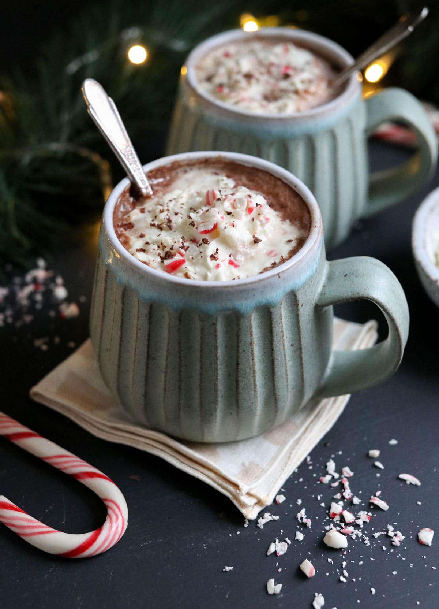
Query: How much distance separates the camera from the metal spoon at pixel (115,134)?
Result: 45.6 cm.
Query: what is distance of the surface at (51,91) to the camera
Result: 62.5 cm.
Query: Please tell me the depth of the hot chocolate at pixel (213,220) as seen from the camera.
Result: 43.0 cm.
